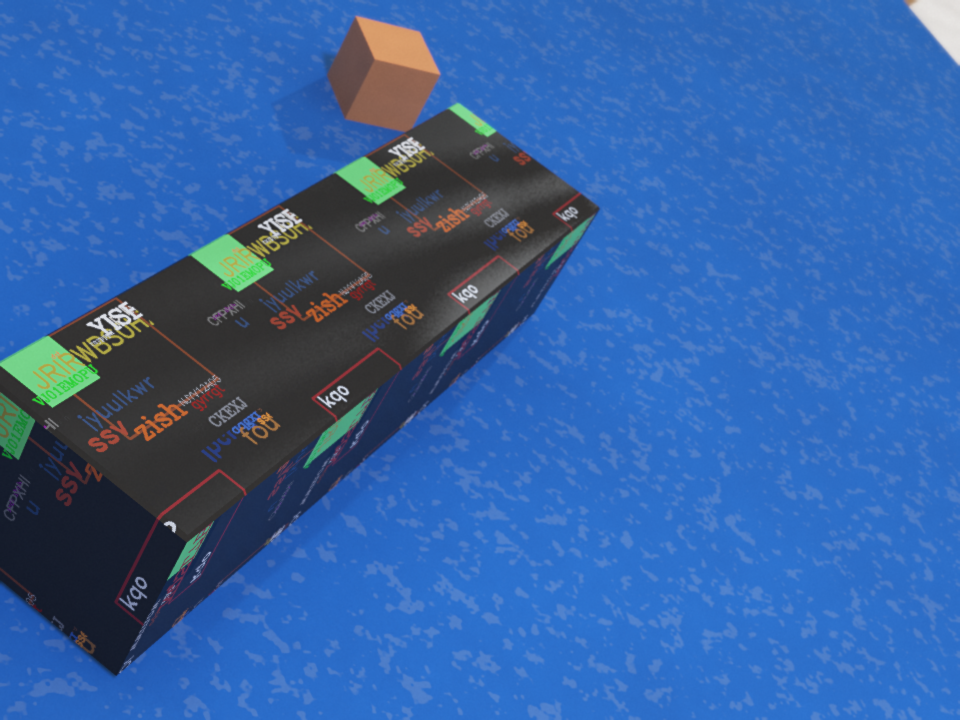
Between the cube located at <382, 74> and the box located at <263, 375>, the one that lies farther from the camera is the cube.
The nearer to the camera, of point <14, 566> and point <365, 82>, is point <14, 566>.
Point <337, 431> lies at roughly 0.349 m from the camera.
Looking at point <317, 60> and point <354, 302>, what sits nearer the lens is point <354, 302>.
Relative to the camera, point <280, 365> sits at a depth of 0.346 m.
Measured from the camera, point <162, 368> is 0.329 m away.
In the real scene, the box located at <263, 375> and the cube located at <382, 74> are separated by 0.188 m, point to point.
